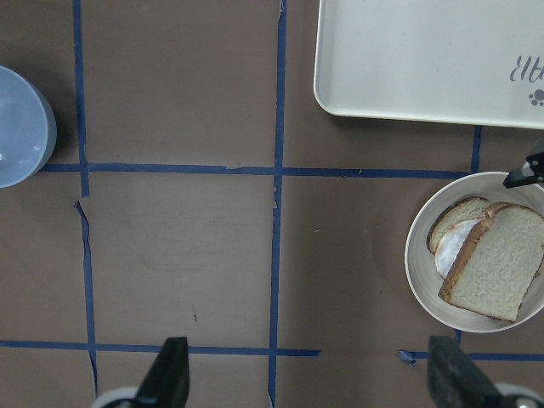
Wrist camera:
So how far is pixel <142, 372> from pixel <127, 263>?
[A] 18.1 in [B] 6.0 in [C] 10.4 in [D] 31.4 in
[B] 6.0 in
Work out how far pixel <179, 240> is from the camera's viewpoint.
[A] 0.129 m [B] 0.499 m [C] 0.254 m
[B] 0.499 m
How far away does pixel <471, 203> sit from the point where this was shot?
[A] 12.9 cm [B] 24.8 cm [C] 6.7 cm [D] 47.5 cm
[D] 47.5 cm
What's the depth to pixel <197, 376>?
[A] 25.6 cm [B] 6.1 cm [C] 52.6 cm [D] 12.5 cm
[C] 52.6 cm
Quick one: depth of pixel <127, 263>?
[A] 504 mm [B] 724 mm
[A] 504 mm
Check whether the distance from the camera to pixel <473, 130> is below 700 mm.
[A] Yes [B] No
[A] Yes
